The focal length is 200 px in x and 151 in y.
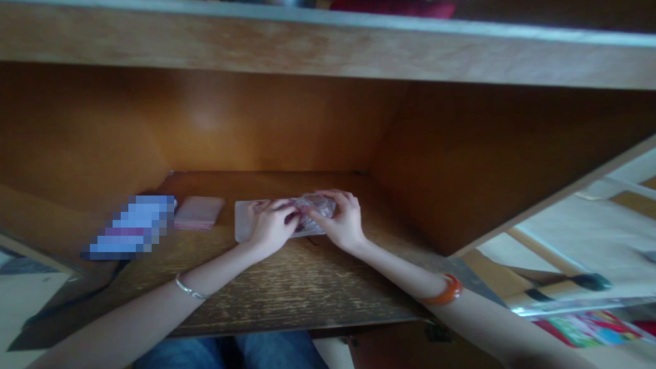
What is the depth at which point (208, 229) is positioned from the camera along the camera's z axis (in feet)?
1.058

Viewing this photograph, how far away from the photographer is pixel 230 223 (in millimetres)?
354

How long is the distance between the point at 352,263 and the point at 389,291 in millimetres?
66

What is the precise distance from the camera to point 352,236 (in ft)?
0.993

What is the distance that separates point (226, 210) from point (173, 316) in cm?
23.9

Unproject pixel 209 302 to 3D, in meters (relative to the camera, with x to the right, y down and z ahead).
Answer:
(-0.152, 0.205, 0.225)

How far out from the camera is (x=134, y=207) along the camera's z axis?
0.273 metres

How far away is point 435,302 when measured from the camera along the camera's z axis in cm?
27.0

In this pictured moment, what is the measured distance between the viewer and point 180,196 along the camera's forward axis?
0.390m

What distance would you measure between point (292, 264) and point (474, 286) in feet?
0.885

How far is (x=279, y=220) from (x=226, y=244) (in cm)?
11.5

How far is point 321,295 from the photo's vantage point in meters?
0.270

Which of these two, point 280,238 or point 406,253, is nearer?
point 280,238

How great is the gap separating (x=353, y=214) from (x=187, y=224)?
0.959ft

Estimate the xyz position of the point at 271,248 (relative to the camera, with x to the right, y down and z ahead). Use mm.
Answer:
(-83, 127, 279)

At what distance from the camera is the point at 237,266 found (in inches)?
9.55

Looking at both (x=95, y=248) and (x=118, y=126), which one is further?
(x=118, y=126)

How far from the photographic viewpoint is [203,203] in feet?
1.238

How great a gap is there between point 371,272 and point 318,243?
3.88 inches

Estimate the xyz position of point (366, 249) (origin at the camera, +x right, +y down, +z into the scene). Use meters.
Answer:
(0.053, 0.125, 0.297)
